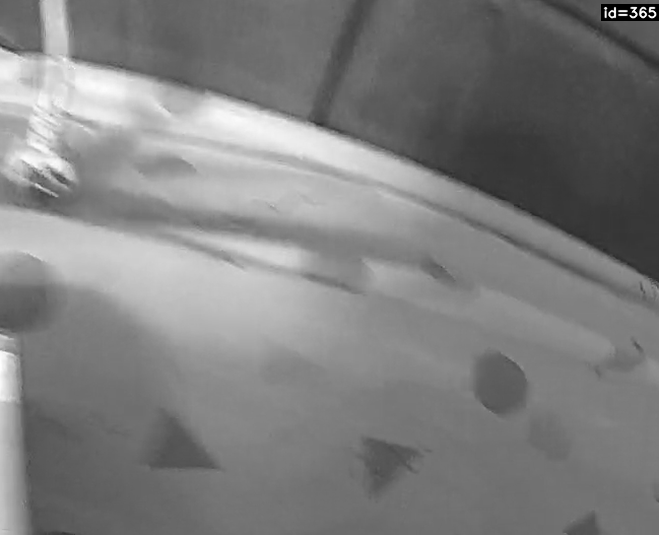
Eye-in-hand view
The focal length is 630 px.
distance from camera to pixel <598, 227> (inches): 16
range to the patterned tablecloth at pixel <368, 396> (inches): 10
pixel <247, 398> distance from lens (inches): 9
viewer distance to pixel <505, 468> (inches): 10
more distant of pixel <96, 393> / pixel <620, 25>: pixel <620, 25>
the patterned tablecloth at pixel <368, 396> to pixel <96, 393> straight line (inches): 4
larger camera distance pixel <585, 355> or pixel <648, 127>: pixel <648, 127>
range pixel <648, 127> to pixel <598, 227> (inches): 3
